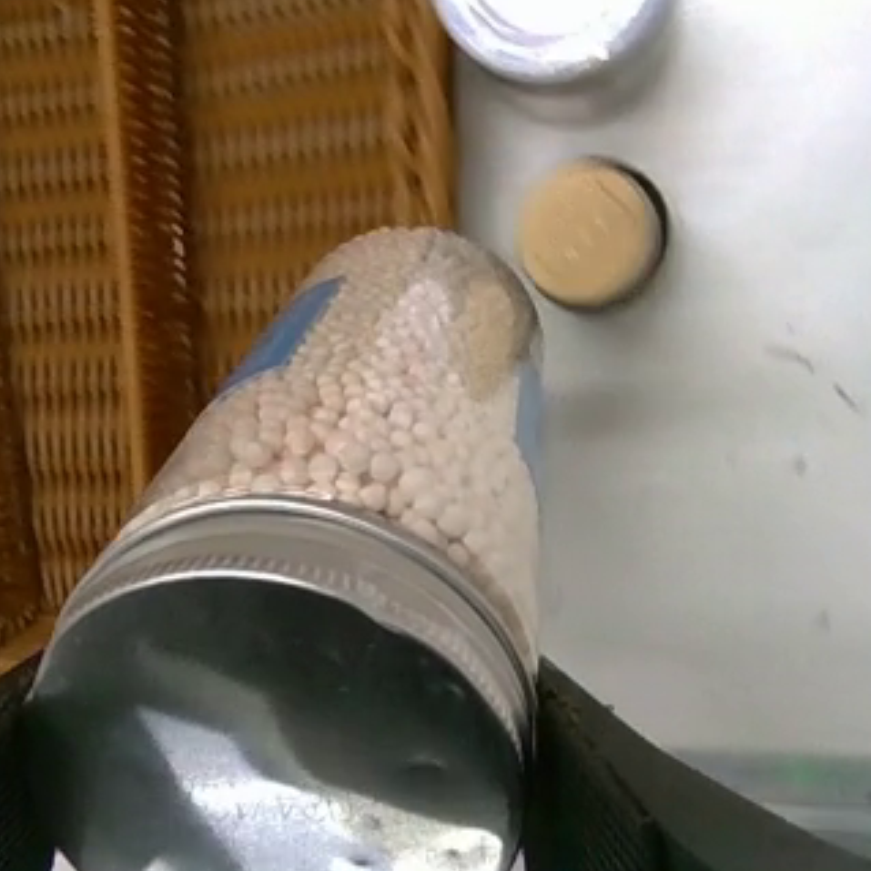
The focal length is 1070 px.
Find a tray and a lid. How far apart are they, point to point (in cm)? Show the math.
Tray: pixel (1, 156), depth ≈ 40.2 cm
Lid: pixel (274, 716), depth ≈ 11.3 cm
Difference in the image plane ≈ 20.7 cm
Depth difference = 40.2 − 11.3 = 28.9 cm
Distance = √(difference in the image plane² + depth difference²) = √(20.7² + 28.9²) = 35.5 cm
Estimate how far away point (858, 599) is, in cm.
36.4
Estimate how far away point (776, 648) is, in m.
0.377
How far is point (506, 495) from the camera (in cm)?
14.0
